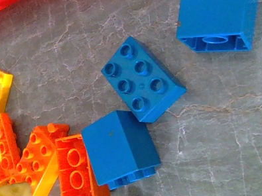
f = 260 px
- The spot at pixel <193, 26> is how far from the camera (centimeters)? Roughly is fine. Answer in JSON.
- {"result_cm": 14}
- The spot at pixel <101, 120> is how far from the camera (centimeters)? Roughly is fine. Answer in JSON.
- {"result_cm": 16}
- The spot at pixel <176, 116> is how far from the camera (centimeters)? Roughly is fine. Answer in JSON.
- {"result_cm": 17}
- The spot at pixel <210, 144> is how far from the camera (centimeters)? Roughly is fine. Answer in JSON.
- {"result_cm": 16}
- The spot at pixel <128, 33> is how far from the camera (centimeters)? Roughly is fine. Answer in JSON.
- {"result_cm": 20}
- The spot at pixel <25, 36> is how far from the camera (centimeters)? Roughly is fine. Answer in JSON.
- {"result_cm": 26}
